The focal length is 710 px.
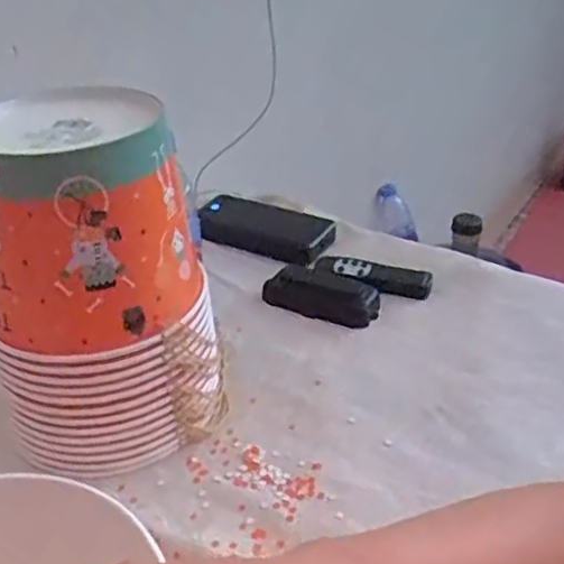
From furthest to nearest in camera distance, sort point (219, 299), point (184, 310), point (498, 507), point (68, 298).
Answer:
point (219, 299) > point (184, 310) > point (68, 298) > point (498, 507)

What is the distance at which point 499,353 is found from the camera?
1.955 feet

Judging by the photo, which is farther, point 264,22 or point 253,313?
point 264,22

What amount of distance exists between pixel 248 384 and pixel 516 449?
0.682ft

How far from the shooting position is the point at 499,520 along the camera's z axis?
0.320 m

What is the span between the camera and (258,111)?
1.036 meters

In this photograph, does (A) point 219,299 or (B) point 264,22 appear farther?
(B) point 264,22

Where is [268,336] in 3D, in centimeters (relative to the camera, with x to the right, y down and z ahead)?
(-1.2, 4.9, 64.0)

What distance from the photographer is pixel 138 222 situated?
442 mm

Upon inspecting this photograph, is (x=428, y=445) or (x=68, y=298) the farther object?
(x=428, y=445)

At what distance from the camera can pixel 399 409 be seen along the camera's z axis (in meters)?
0.552

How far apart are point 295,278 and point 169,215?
24.0cm

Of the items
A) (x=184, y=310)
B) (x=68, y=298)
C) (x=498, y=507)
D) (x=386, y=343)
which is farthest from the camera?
(x=386, y=343)

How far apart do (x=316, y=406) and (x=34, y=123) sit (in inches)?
11.62

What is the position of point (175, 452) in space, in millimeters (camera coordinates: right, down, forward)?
(-78, 124, 525)

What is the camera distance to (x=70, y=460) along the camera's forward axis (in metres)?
0.508

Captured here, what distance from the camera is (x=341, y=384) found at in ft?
1.900

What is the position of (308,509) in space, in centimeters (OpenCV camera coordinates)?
(1.7, 14.7, 47.0)

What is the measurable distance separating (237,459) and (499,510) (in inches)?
9.05

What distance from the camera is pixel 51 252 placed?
1.403ft

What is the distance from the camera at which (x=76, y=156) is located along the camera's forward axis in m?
0.415

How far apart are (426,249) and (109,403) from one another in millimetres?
391

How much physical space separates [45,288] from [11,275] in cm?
2.3
